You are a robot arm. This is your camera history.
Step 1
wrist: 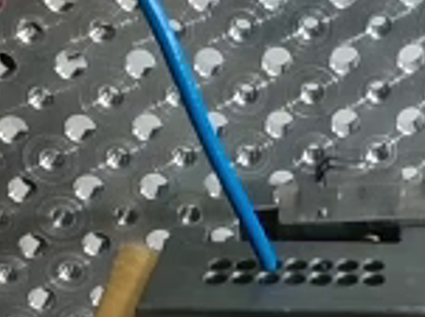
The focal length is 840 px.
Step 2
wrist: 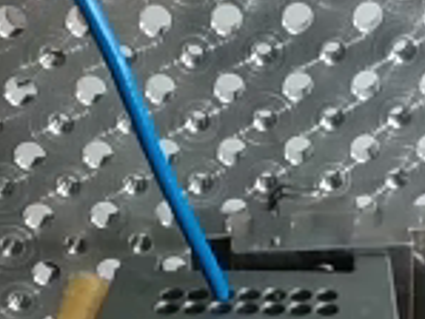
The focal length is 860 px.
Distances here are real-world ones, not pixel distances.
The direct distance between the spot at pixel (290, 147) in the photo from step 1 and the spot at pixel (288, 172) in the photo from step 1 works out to 0.3in.
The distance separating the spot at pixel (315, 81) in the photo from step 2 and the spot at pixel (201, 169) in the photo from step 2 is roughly 1.7in.
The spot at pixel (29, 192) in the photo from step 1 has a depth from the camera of 10.8in.
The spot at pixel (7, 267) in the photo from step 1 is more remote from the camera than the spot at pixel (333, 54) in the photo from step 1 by 1.6in.
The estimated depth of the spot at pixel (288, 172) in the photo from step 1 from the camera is 10.3in.
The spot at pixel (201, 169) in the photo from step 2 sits 10.2in from the camera.
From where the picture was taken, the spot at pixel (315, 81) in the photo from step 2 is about 9.7in away.
